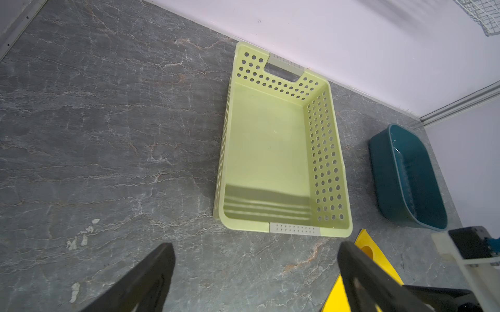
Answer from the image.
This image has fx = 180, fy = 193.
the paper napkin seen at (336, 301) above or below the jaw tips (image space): below
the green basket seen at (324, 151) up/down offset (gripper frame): down 64 mm
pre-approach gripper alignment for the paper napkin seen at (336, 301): right 148 mm, then down 266 mm
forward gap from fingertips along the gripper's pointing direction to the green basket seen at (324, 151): 250 mm
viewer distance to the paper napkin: 306 mm
